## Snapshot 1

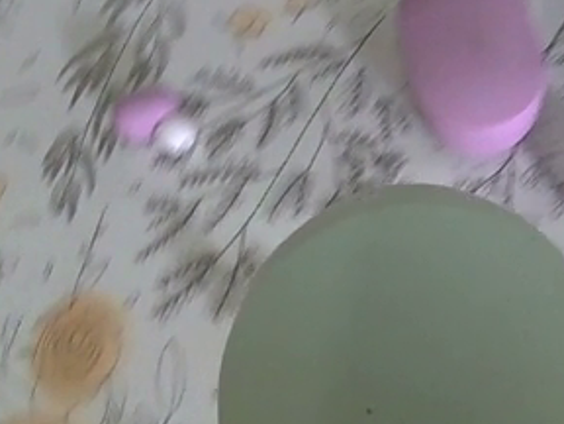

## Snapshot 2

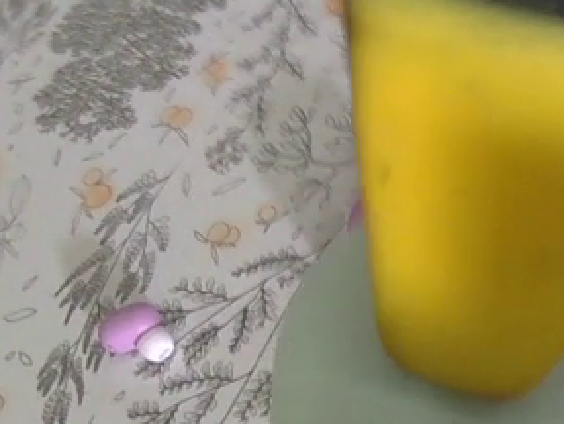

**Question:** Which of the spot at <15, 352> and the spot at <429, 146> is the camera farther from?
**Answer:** spot at <15, 352>

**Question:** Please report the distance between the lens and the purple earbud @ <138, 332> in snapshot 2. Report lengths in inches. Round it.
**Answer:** 11

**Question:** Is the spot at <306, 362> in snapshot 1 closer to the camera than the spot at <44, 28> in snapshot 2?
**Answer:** yes

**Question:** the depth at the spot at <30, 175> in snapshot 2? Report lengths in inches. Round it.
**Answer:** 14

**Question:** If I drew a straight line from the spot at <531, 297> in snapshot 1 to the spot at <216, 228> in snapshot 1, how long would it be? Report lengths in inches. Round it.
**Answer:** 7

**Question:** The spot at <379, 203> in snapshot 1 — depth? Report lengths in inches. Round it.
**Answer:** 3

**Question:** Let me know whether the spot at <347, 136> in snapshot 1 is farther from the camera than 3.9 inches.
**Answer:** yes

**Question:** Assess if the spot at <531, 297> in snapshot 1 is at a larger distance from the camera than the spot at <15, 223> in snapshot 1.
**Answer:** no

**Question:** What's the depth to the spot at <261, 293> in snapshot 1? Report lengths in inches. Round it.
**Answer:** 3

